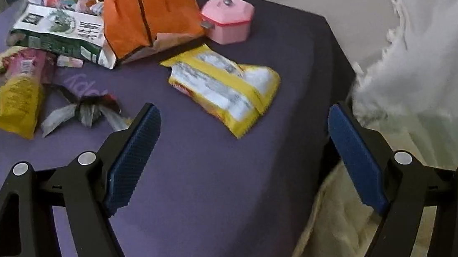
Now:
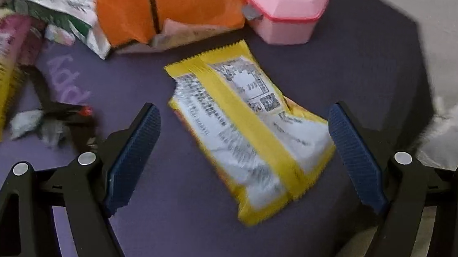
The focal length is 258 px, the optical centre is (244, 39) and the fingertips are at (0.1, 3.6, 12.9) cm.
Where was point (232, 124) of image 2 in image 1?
[212, 78]
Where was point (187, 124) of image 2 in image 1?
[183, 87]
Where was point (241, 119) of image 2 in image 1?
[216, 74]
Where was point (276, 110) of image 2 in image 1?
[234, 71]
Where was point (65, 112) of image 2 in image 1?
[96, 98]
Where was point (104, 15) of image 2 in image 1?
[113, 36]
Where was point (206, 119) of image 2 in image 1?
[195, 80]
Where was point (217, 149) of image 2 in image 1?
[206, 92]
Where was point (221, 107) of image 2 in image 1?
[202, 72]
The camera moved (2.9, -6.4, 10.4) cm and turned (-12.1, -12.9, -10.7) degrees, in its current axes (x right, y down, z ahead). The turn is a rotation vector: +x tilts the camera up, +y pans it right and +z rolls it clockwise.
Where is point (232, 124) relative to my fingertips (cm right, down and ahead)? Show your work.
Same point in image 1: (212, 78)
Lens distortion: small
Corrected for the turn = (212, 78) rotated by (12.1, 12.9, 10.7) degrees = (269, 22)
Shift in y = 22 - 124 = -102 px
Pixels from centre = 22 - 39 = -17 px
Depth = (focal length * move down - pixels from centre * move ahead) / shift = (258 * (-6.4) - (-17) * 10.4) / (-102) = (-1651.2 - (-176.8)) / (-102) = -1474.4 / (-102) = 14.5 cm
Right of the camera: about -0.7 cm
Down from the camera: about 5.0 cm
From the fingertips = (right, down, depth) - fingertips = (-0.7, 5.0, 14.5) - (0.1, 3.6, 12.9) = (-0.8, 1.4, 1.6) cm
Is that point where the fingertips would close? maybe
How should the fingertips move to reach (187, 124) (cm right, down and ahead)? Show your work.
Same point in image 1: (183, 87)
Lens distortion: small
Corrected for the turn = (183, 87) rotated by (12.1, 12.9, 10.7) degrees = (240, 25)
Shift in y = 25 - 124 = -99 px
Pixels from centre = 25 - 39 = -14 px
Depth = (focal length * move down - pixels from centre * move ahead) / shift = (258 * (-6.4) - (-14) * 10.4) / (-99) = (-1651.2 - (-145.6)) / (-99) = -1505.6 / (-99) = 15.2 cm
Right of the camera: about -3.5 cm
Down from the camera: about 5.4 cm
From the fingertips = (right, down, depth) - fingertips = (-3.5, 5.4, 15.2) - (0.1, 3.6, 12.9) = (-3.6, 1.8, 2.3) cm
Is that point where the fingertips would close? no
